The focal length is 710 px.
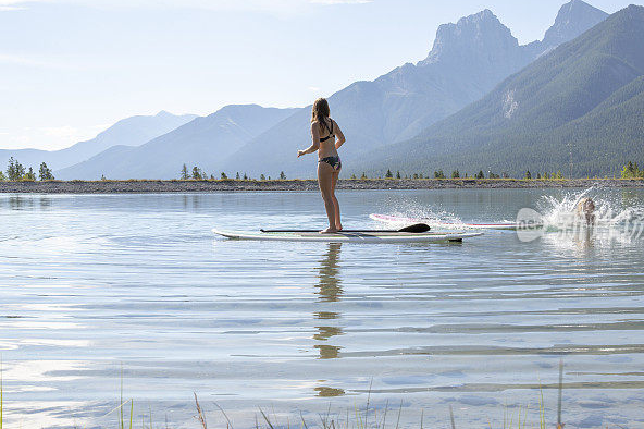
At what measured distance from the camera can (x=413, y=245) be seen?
14602 mm

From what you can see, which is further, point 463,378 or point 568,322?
point 568,322

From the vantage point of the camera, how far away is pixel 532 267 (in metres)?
10.8

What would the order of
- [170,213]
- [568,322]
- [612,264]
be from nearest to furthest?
1. [568,322]
2. [612,264]
3. [170,213]

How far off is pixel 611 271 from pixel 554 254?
102 inches

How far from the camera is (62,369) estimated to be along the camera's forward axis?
4973 mm

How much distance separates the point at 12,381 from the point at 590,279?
7349mm

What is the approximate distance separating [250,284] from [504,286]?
3.18 metres

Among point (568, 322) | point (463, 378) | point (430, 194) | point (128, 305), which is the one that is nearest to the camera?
point (463, 378)

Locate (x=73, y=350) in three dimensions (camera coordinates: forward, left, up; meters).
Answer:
(5.59, 1.95, -1.06)

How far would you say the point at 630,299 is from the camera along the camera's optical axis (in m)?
7.75

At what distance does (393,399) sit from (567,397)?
3.31 ft

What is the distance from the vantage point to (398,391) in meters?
4.31

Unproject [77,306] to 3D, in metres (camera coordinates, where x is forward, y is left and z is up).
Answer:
(7.67, 2.63, -0.99)

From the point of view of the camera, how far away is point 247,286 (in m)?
8.98

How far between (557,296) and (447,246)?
639cm

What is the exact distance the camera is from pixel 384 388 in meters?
4.39

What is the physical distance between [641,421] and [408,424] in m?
1.20

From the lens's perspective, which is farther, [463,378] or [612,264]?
[612,264]

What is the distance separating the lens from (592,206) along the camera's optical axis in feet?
69.3

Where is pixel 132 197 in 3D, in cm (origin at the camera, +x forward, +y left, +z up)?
(5324, 1415, 125)

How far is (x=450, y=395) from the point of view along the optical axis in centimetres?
421

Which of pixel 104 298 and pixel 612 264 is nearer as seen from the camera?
pixel 104 298
